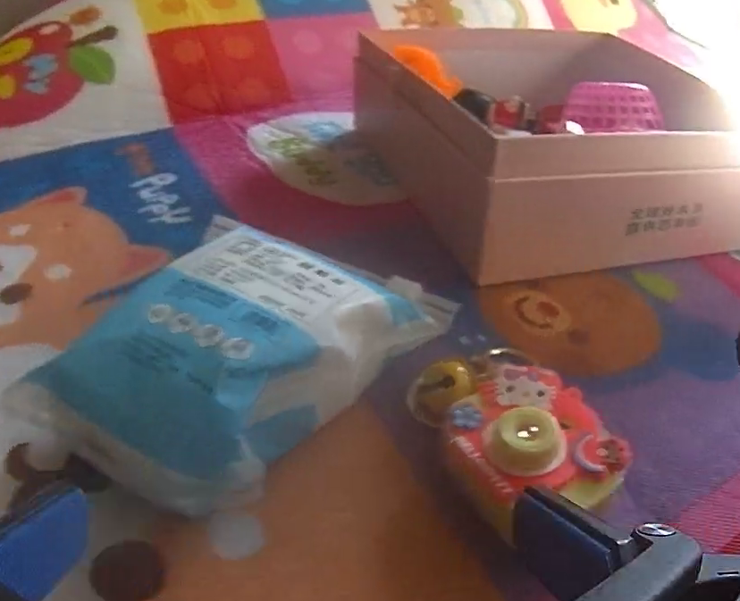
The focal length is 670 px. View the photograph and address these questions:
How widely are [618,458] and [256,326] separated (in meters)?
0.115

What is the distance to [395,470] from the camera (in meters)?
0.207

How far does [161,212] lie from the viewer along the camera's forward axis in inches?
13.52

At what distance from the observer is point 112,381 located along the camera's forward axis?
0.181 m

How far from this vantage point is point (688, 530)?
187 millimetres

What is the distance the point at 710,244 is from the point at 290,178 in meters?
0.235

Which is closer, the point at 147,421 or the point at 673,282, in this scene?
the point at 147,421

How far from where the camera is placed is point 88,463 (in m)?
0.200

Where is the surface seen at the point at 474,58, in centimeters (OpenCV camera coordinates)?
(7.3, -16.3, 42.9)

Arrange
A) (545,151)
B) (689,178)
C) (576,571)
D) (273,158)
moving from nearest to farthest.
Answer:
1. (576,571)
2. (545,151)
3. (689,178)
4. (273,158)

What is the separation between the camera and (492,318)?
27.3cm

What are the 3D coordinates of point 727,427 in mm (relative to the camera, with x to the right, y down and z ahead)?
(137, 46, 224)

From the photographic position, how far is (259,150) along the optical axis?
41.0 cm

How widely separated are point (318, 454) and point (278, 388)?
3.4 centimetres

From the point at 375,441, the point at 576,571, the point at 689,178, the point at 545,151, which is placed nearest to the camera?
the point at 576,571

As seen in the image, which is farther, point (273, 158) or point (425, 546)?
point (273, 158)

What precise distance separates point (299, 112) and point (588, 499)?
0.365 meters

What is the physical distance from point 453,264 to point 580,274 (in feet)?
0.199

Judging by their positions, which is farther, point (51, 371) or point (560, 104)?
point (560, 104)

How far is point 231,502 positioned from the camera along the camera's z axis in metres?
0.193

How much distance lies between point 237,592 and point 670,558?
121 mm

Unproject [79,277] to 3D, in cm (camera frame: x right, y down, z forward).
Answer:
(-13.4, -1.2, 28.9)

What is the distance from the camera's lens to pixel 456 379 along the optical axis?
0.221m
